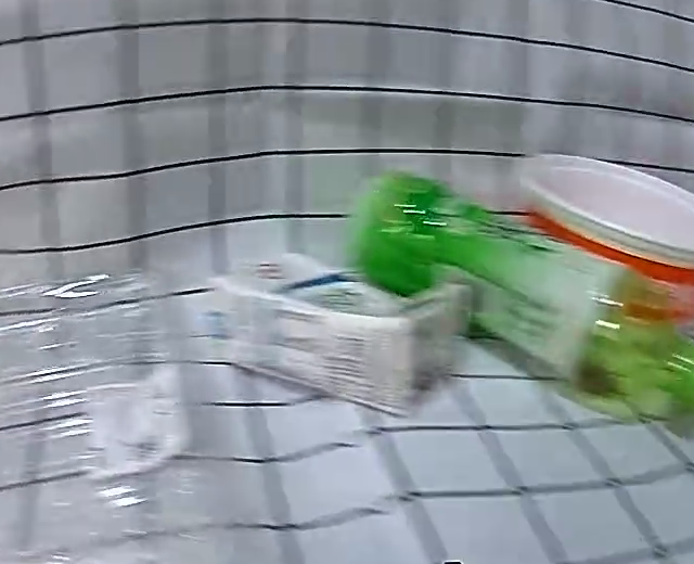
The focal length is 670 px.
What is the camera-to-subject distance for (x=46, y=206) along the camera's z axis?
0.320 meters

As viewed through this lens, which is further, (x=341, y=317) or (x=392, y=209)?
(x=392, y=209)

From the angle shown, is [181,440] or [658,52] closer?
[181,440]

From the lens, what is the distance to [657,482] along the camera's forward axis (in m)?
0.259

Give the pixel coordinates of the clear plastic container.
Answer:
(71,420)

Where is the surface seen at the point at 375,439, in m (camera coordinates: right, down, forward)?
(0.013, 0.065, 0.269)

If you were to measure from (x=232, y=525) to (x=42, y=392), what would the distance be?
4.65 inches

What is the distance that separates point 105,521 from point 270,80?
0.242 m

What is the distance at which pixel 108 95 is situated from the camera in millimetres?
311

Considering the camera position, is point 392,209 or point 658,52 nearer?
point 392,209

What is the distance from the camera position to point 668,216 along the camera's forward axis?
0.390 metres

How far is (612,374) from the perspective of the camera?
29.9cm

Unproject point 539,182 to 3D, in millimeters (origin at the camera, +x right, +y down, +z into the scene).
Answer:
(117, -62, 390)

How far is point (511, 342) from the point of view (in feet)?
1.042

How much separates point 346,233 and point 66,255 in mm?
168

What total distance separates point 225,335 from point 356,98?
163 mm

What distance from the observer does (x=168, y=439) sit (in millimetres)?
260

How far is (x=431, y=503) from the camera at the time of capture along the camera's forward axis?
0.239 meters
